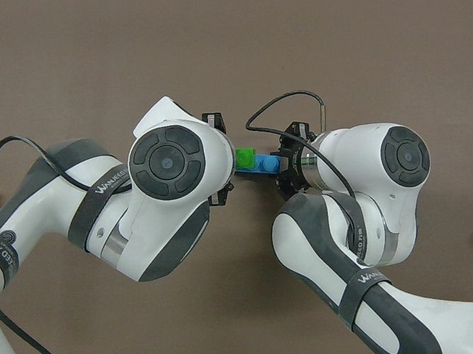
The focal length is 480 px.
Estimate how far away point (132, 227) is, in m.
0.47
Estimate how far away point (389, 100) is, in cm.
87.5
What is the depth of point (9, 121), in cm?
87.3
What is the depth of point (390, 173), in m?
0.53
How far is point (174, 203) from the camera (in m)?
0.45
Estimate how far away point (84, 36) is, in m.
0.88
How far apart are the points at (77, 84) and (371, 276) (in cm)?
66.3
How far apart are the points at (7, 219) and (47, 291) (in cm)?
44.3
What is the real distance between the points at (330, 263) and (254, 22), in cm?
55.0
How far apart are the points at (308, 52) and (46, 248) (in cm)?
58.0
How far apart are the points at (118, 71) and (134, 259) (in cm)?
50.8
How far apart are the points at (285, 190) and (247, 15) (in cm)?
34.0
